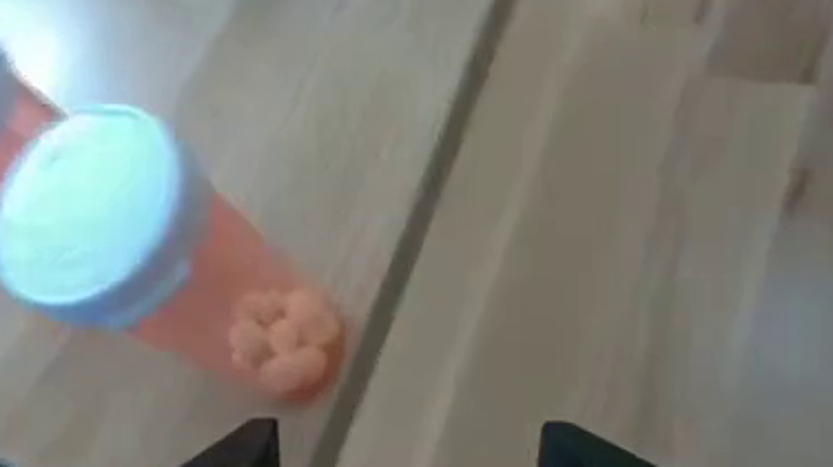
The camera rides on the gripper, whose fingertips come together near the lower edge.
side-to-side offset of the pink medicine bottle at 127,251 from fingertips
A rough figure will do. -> 4 centimeters to the left, roughly.
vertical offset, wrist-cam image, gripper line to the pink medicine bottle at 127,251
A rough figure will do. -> Around 4 centimeters up, I think.
